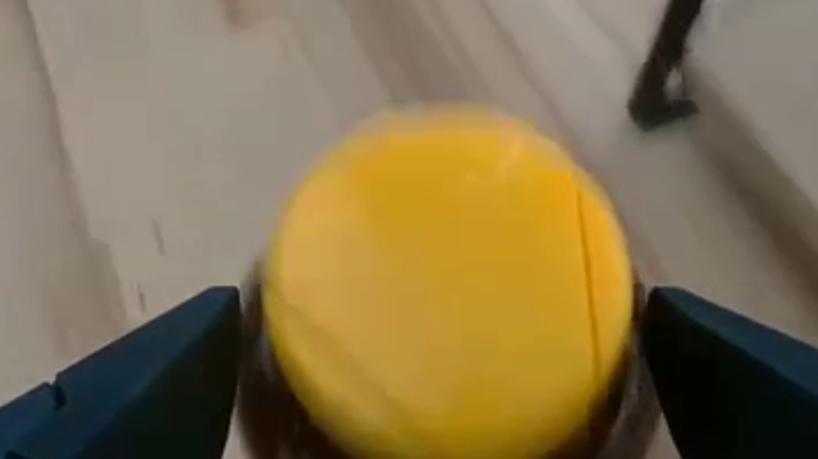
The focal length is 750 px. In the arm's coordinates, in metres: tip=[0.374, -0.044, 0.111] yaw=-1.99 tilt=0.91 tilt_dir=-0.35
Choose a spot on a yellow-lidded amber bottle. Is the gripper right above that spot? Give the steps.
Yellow-lidded amber bottle: at (445, 321)
Where the gripper would land: (453, 313)
Gap right in the image ≈ -0.002 m
Gap up in the image ≈ -0.008 m
Image right, in the arm's axes = (cos(yaw), sin(yaw)) = (cos(-1.99), sin(-1.99)) = (-0.407, -0.913)
Image up, in the arm's axes = (-sin(yaw), cos(yaw)) = (0.913, -0.407)
Move = gap right × image right + gap up × image up = -0.002 × (-0.407, -0.913) + (-0.008) × (0.913, -0.407) = (-0.006, 0.005) m
Goal = tip + move = (0.374, -0.044) + (-0.006, 0.005) = (0.368, -0.039) m
Length of the move = √((-0.006)² + 0.005²) = 0.008 m
Lined up (within 0.02 m)? 0.008 < 0.02, so yes
